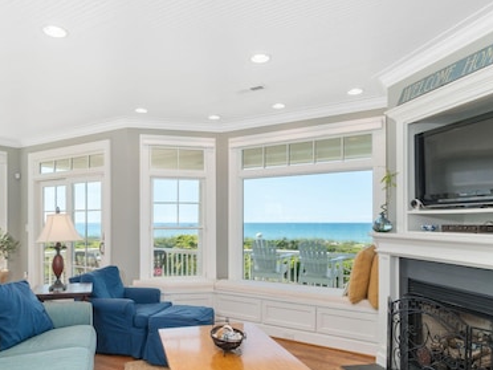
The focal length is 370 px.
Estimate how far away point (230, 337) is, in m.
2.56
